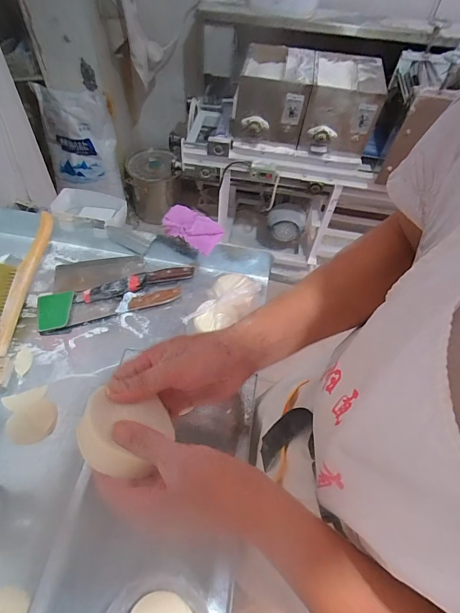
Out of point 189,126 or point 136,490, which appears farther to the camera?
point 189,126

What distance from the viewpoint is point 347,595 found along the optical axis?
0.805 ft

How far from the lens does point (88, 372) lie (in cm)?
69.3

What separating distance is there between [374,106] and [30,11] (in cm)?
139.6

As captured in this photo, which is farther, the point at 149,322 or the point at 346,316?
the point at 149,322

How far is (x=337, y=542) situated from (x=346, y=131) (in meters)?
1.461

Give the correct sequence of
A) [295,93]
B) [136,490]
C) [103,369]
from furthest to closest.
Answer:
[295,93] > [103,369] > [136,490]

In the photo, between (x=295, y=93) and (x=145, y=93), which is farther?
(x=145, y=93)

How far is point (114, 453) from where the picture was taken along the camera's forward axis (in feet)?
0.934

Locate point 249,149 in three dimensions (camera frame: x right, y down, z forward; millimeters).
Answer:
(79, -670, 1494)

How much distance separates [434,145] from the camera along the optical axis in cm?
29.4

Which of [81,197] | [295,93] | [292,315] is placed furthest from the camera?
[295,93]

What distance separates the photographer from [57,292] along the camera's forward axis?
80.8cm

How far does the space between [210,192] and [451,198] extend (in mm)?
2253

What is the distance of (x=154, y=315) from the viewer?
2.580 ft

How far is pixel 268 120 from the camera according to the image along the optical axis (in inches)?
54.15

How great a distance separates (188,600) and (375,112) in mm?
1536

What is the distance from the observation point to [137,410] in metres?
0.326

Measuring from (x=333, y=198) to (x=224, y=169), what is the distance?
514 millimetres

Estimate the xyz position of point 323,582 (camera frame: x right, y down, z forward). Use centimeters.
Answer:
(6.4, 18.9, 24.6)

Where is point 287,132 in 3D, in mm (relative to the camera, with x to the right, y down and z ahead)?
(228, -697, 1413)

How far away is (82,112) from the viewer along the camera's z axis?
161.0 cm

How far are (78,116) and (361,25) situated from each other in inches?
53.61
